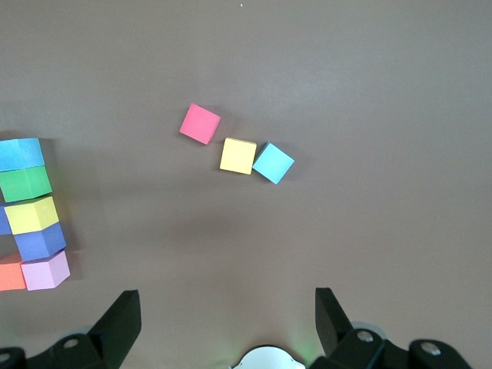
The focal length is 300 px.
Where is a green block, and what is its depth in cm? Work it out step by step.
Pixel: (28, 184)
Edges: (22, 169), (27, 199)
Apparent size = √((27 - 22)² + (199 - 169)²) = 30 px
Actual size ≈ 6.1 cm
Distance from the camera = focal length · actual size / apparent size = 300 · 6.1 / 30 = 61.0 cm
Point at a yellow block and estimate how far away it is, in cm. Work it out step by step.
Pixel: (31, 215)
Edges: (28, 200), (34, 231)
Apparent size = √((34 - 28)² + (231 - 200)²) = 32 px
Actual size ≈ 6.5 cm
Distance from the camera = focal length · actual size / apparent size = 300 · 6.5 / 32 = 60.9 cm
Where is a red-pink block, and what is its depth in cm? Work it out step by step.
Pixel: (201, 122)
Edges: (185, 117), (215, 131)
Apparent size = √((215 - 185)² + (131 - 117)²) = 33 px
Actual size ≈ 6.1 cm
Distance from the camera = focal length · actual size / apparent size = 300 · 6.1 / 33 = 55.5 cm
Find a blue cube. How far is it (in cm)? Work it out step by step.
Pixel: (272, 164)
Edges: (259, 153), (285, 172)
Apparent size = √((285 - 259)² + (172 - 153)²) = 32 px
Actual size ≈ 6.4 cm
Distance from the camera = focal length · actual size / apparent size = 300 · 6.4 / 32 = 60.0 cm
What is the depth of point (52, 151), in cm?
64.1
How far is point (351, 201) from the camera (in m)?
0.66
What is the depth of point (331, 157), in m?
0.64
